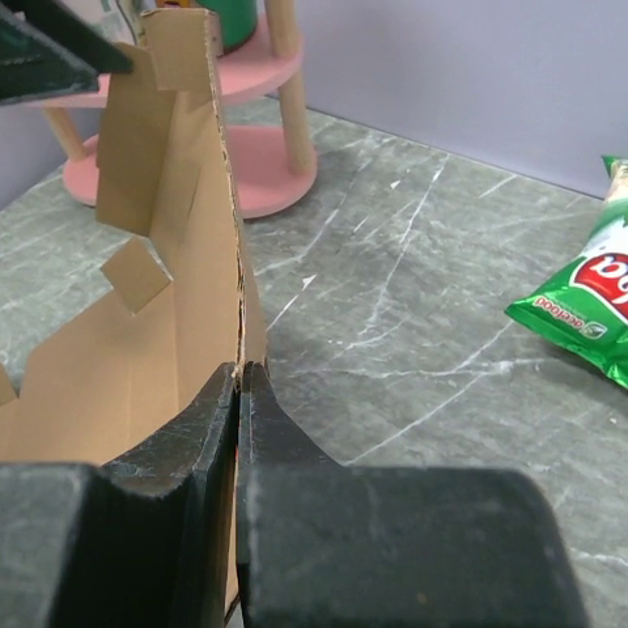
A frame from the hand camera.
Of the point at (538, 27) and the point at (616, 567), the point at (538, 27) is higher.
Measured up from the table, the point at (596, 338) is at three inches.
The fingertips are fourteen inches off the table.
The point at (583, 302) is four inches above the table.
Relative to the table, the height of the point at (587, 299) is four inches.
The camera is nineteen inches above the table.
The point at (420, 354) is zero inches above the table.
